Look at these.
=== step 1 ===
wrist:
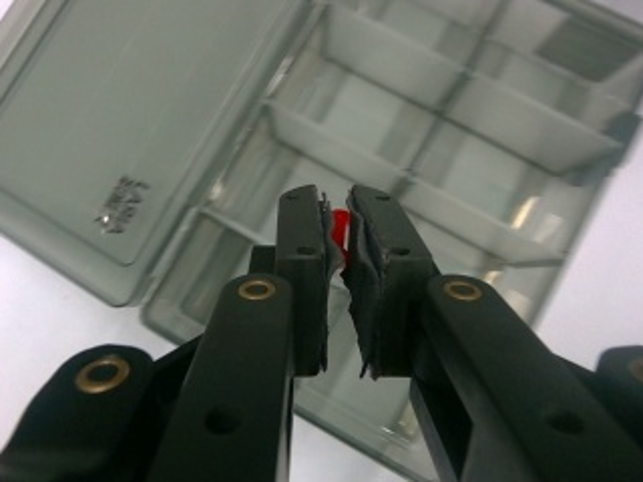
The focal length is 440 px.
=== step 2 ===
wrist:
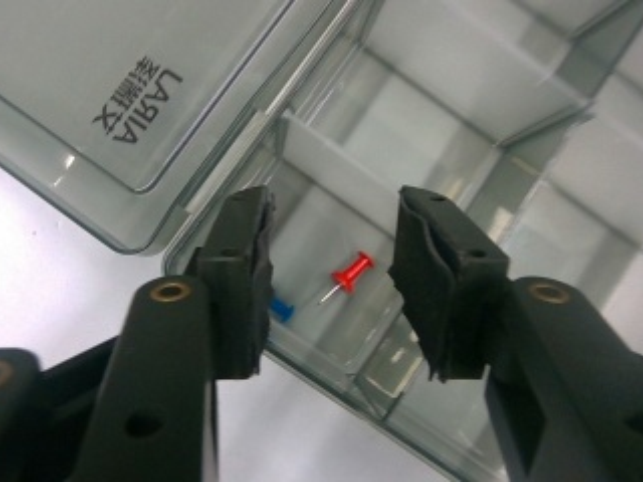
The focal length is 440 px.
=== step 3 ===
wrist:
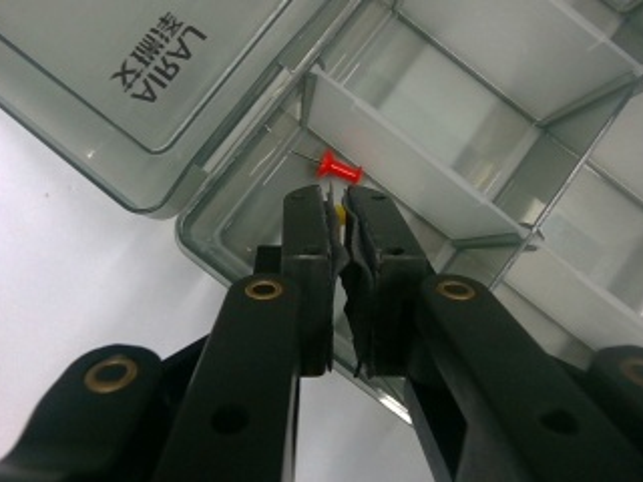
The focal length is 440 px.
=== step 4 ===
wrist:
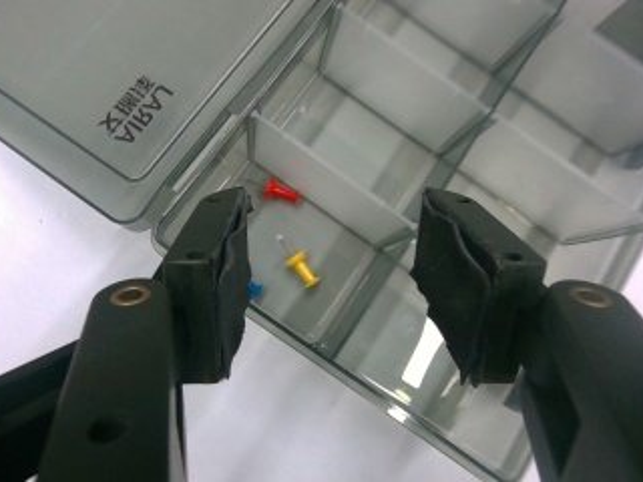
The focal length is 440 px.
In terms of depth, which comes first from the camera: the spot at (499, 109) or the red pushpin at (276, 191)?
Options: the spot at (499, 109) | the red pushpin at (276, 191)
the red pushpin at (276, 191)
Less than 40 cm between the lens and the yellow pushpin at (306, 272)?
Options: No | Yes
Yes
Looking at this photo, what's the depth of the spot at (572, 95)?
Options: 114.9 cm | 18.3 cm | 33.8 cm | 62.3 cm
18.3 cm
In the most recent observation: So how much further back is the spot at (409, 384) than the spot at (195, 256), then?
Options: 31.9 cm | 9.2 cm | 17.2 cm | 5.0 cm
9.2 cm
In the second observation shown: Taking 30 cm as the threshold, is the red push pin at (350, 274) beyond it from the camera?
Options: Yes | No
No
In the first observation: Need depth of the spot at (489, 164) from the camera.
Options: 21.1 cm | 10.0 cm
21.1 cm
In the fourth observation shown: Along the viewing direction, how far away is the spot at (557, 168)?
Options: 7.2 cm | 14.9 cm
14.9 cm
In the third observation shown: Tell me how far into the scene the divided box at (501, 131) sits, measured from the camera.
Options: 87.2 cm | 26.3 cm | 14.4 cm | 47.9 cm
14.4 cm
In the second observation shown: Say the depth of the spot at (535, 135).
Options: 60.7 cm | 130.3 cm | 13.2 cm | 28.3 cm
13.2 cm
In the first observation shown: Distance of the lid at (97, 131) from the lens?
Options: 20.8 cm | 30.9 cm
20.8 cm
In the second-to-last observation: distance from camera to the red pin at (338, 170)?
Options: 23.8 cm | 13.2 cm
13.2 cm
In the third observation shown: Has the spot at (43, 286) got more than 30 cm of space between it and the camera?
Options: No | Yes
No
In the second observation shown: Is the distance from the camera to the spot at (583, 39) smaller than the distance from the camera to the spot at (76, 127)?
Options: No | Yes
No
